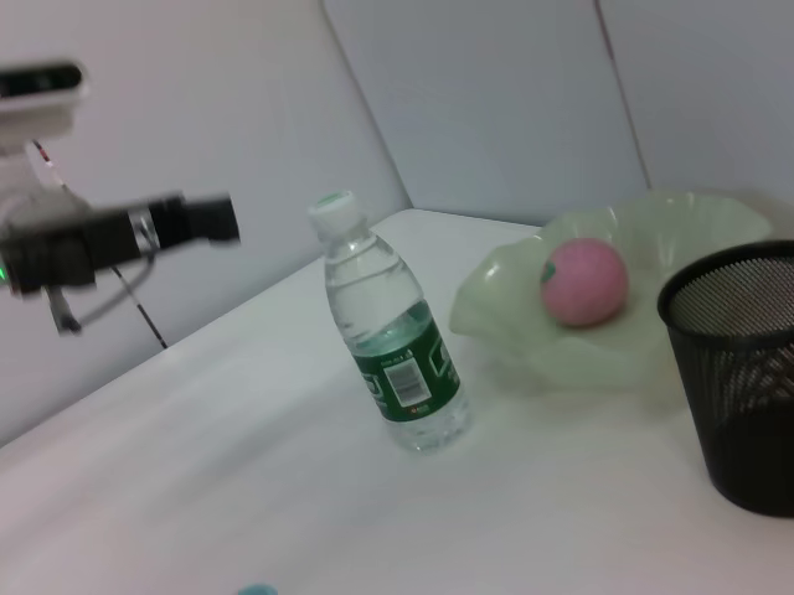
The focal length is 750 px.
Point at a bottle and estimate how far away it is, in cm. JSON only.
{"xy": [387, 327], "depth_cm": 46.5}
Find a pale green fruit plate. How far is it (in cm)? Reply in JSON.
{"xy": [660, 232], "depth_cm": 57.4}
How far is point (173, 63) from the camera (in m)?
0.842
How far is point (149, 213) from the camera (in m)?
0.404
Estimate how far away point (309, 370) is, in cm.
69.0
